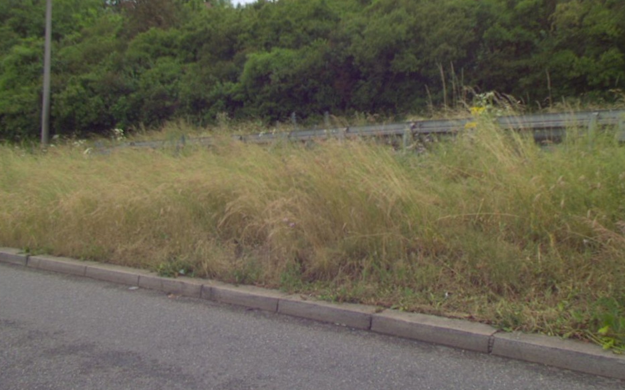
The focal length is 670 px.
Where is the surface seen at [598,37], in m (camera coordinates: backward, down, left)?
(-22.54, -5.16, -9.58)

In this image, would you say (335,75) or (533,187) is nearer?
(533,187)

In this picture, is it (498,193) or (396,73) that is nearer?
(498,193)

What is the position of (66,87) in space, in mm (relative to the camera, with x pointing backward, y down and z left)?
(-35080, -5620, 13277)

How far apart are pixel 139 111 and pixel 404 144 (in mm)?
26643

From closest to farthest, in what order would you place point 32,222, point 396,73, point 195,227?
point 195,227 → point 32,222 → point 396,73

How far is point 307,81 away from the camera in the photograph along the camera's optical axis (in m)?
28.6

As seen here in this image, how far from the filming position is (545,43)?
75.7 feet

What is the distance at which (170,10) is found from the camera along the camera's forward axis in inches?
1673

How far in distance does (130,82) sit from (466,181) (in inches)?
1203

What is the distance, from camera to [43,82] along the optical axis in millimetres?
34911

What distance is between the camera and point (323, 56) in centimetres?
2783

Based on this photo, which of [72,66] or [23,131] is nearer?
[23,131]

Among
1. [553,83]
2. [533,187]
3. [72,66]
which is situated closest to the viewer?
[533,187]

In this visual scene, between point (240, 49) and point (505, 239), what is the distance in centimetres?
2869

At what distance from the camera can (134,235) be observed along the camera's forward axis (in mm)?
8584

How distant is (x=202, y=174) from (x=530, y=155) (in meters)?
4.15

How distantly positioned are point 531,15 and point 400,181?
18547mm

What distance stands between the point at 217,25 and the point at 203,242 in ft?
102

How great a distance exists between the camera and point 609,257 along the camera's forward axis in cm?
560

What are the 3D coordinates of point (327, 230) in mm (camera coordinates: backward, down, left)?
(-7253, 359, -161)

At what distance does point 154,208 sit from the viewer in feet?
28.1

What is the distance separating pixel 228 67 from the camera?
31766mm
